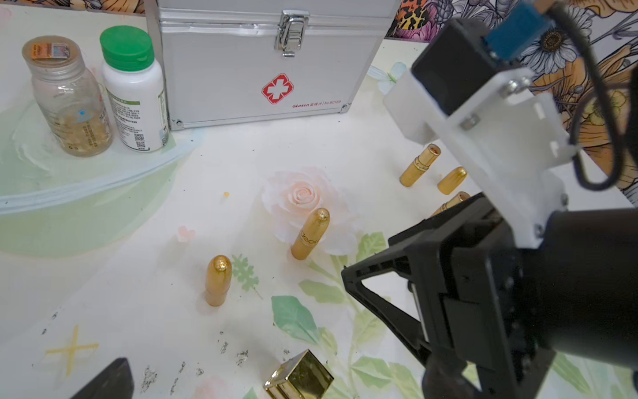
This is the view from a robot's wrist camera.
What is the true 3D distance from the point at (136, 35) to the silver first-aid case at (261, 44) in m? 0.115 m
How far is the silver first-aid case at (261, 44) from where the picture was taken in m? 0.301 m
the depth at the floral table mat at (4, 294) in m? 0.201 m
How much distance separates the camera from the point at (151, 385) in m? 0.206 m
